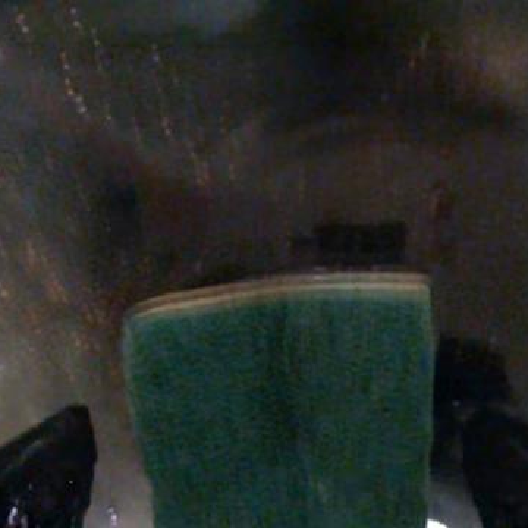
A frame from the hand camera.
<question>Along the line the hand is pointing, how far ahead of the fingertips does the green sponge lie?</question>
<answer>About 6 mm.</answer>
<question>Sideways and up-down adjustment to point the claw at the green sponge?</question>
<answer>1 mm to the right, 13 mm up.</answer>
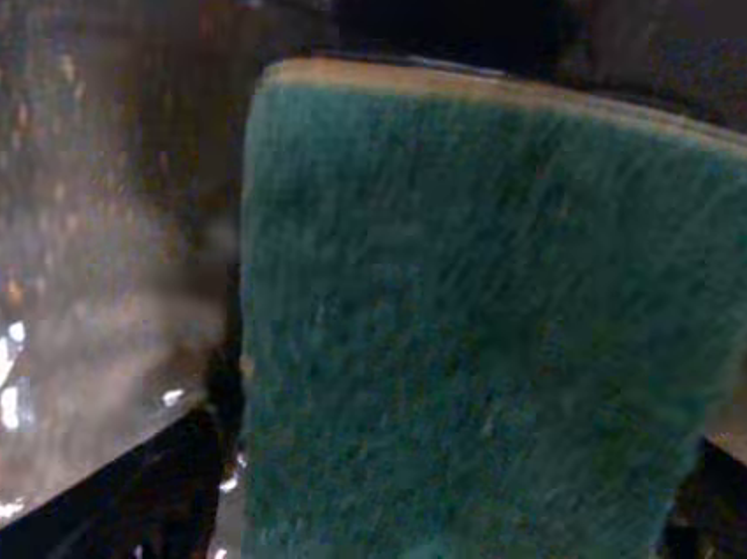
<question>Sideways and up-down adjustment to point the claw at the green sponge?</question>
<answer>10 mm to the right, 47 mm up.</answer>
